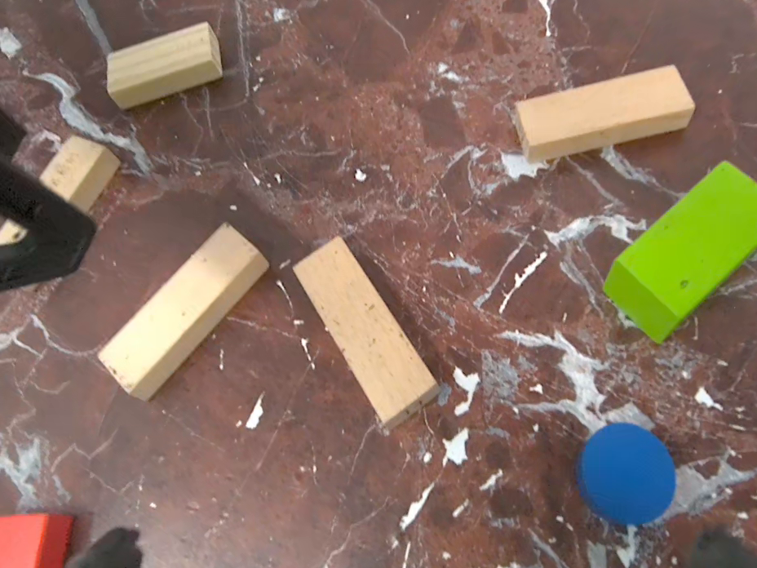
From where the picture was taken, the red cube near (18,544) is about 20.4 centimeters away.
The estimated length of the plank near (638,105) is 7.8 centimeters.
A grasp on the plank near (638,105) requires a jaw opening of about 2.9 centimeters.
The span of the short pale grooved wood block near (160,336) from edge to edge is 2.8 centimeters.
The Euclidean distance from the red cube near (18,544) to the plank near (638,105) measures 30.1 centimeters.
